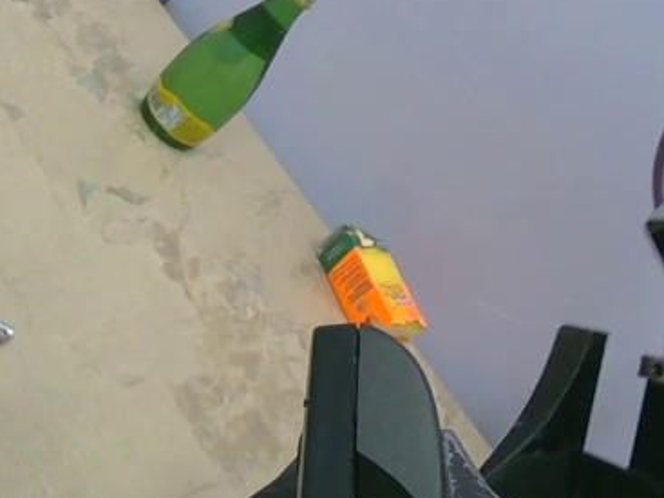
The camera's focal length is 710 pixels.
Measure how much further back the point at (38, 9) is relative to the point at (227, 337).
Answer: 9.4 cm
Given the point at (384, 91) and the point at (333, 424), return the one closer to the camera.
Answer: the point at (333, 424)
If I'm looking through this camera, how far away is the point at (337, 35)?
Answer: 84.2 cm
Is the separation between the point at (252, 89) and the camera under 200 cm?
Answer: yep
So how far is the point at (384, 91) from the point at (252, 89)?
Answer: 21.1 cm
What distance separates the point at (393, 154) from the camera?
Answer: 83.5 cm
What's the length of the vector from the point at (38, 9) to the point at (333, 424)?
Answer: 66.9 cm
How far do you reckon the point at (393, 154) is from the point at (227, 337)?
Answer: 36.3 cm
